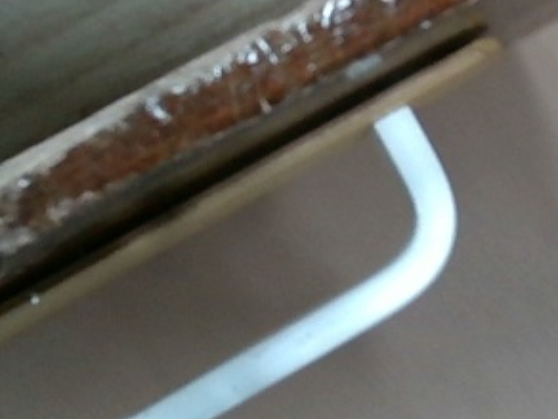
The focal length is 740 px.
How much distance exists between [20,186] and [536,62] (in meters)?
0.231

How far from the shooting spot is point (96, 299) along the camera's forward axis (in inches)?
11.16

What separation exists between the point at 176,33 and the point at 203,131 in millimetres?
121

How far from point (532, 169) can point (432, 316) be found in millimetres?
69

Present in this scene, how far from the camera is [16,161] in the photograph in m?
0.109

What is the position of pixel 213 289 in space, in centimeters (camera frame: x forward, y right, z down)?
(28.2, -2.4, 3.0)

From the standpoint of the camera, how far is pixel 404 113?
0.151 meters

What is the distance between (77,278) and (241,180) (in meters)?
0.036

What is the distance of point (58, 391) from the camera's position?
28.1 centimetres

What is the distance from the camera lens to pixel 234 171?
141mm

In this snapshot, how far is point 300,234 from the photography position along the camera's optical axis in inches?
11.11

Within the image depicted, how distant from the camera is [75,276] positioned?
0.475 ft

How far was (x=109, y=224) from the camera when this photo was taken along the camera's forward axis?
0.426ft

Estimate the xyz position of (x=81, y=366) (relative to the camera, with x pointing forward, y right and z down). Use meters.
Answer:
(0.282, -0.072, 0.058)

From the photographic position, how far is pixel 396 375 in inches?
10.79

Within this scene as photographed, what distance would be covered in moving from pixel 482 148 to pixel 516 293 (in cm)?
5.8

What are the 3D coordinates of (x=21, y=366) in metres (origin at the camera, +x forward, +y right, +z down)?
(0.283, -0.093, 0.058)

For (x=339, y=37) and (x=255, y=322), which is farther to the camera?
(x=255, y=322)
